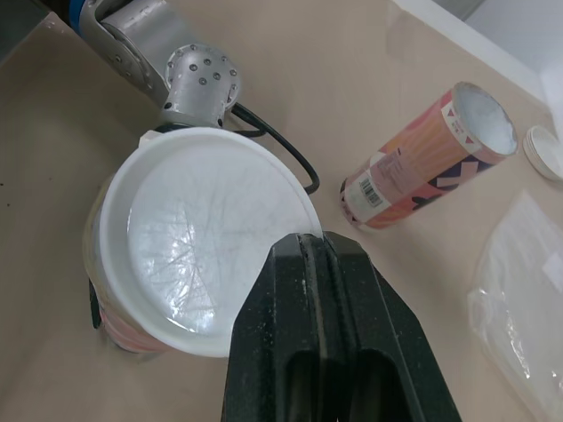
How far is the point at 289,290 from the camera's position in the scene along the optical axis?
6.5 centimetres

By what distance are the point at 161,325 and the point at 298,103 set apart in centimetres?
32.4

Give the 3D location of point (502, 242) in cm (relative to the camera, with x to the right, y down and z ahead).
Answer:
(28.6, 4.0, 44.3)

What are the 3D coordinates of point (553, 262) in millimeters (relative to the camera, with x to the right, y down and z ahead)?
(378, 72, 474)

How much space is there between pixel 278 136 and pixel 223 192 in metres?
0.22

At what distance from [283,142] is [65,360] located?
0.24m

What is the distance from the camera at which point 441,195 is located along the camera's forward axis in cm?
29.2

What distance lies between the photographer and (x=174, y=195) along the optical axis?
11.1 cm

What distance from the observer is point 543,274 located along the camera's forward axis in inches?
17.89

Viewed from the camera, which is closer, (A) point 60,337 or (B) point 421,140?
(A) point 60,337

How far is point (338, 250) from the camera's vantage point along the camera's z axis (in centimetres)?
7.6

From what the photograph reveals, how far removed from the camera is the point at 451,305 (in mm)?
363

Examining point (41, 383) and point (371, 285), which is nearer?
point (371, 285)

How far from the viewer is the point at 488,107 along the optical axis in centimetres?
26.9

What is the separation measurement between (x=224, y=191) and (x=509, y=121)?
0.27 metres

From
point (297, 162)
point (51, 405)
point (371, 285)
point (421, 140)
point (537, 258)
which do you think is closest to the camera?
point (371, 285)

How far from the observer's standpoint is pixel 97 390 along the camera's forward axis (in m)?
0.20

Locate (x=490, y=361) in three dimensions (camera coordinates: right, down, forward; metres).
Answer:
(0.217, 0.156, 0.355)

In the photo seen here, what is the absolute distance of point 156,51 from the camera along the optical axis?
0.790 feet

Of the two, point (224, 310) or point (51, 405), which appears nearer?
point (224, 310)

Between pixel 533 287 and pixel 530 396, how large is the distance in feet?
0.45

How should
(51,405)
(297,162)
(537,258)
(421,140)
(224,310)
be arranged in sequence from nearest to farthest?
(224,310)
(51,405)
(421,140)
(297,162)
(537,258)

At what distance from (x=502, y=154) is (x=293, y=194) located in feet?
0.69
